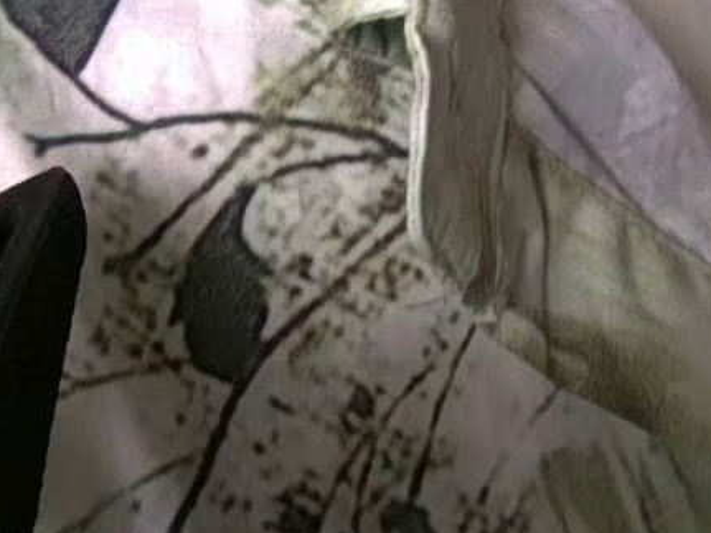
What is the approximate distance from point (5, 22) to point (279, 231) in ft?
0.147

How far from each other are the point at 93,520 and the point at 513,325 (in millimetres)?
61

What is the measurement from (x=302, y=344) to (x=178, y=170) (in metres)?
0.028

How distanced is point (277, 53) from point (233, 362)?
0.138 feet

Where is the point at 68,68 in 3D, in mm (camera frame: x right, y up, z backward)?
(-38, 26, -140)

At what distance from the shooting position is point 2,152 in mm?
137

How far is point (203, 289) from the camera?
5.55 inches

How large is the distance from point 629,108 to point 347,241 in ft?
0.170

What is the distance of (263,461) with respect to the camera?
0.141m

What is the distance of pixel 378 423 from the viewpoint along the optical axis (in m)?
0.145

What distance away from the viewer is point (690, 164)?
0.542 ft

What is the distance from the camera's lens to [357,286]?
0.480ft

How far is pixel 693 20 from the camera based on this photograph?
185 millimetres

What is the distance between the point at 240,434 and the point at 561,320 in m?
0.047

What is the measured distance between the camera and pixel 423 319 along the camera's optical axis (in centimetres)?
14.9

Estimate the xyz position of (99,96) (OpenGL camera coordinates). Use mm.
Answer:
(-34, 22, -141)

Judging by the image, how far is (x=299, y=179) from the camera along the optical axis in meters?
0.145

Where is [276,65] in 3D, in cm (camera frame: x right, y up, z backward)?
(-1.1, 2.7, -14.6)
